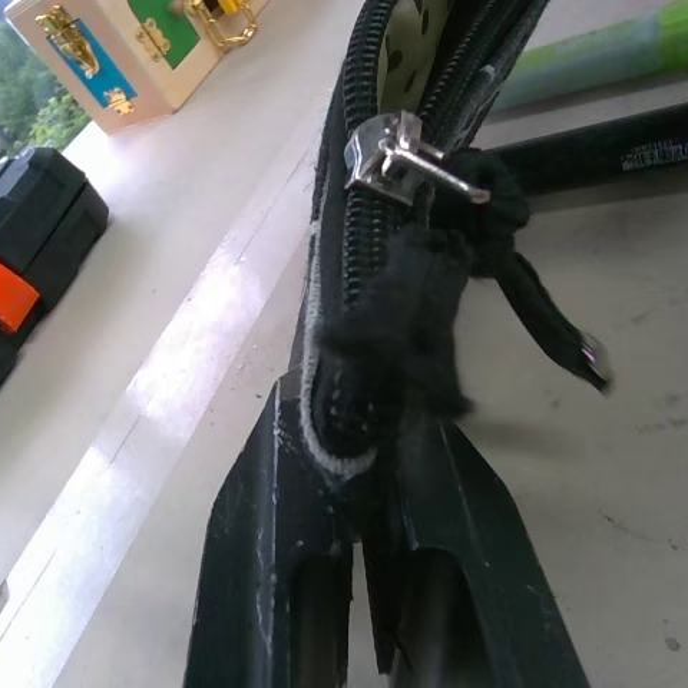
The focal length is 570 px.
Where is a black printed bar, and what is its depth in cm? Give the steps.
Position in the image: (647, 139)
Endpoints: (617, 120), (630, 173)
Size in pixels = √((630 − 617)² + (173 − 120)²) = 55 px
Real size ≈ 1.5 cm
Depth = focal length × real size ÷ size in pixels = 570 × 1.5 ÷ 55 = 15.5 cm
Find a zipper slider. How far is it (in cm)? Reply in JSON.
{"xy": [390, 152], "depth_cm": 7.5}
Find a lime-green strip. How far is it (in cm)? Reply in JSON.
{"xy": [631, 36], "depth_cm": 18.8}
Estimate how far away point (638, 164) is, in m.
0.158
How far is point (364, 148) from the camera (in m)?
0.078
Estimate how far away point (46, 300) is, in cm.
31.3
